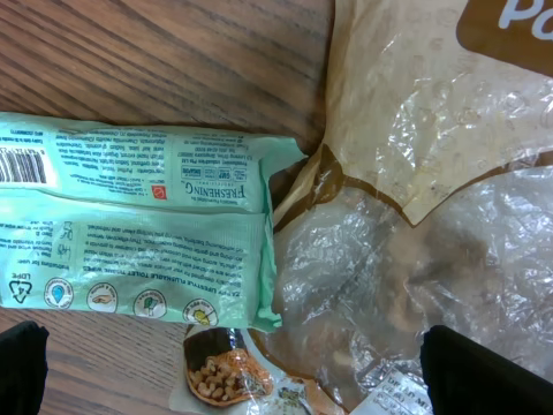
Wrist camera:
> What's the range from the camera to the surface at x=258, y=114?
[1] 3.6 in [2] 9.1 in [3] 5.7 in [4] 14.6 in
3
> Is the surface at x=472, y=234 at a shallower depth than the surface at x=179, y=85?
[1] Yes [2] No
1
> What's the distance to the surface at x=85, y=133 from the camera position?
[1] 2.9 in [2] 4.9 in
2
